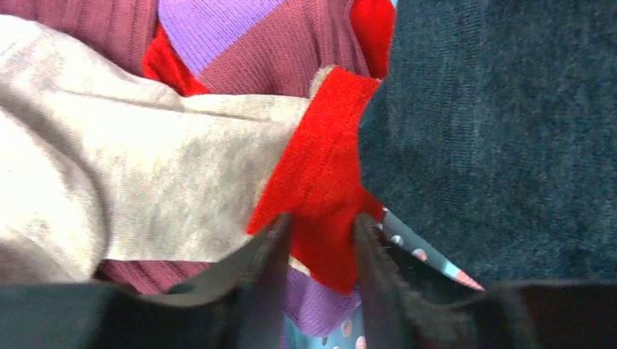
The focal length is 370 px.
How far does point (x=535, y=11) lie from the point of view of this shot? Measure in m.
Approximately 0.068m.
Along the viewing direction, how far away is point (x=311, y=258)? Measure in m.
Approximately 0.141m.
Calculate the distance from point (x=408, y=29) to point (x=311, y=258). Measure in m.
Approximately 0.087m.
If I'm looking through this camera, how far away is point (x=215, y=216)? Measure in m.
Approximately 0.140m.
distance camera point (x=420, y=199)
Measure in m.
Approximately 0.103m.
please estimate depth for point (x=245, y=250)
Measure in m.
Approximately 0.102m.
In this picture, how far from the camera is point (x=296, y=153)? Measure in m.
Approximately 0.136m.
How far is point (x=215, y=216) located from point (x=420, y=199)? Measure in m.
Approximately 0.077m.
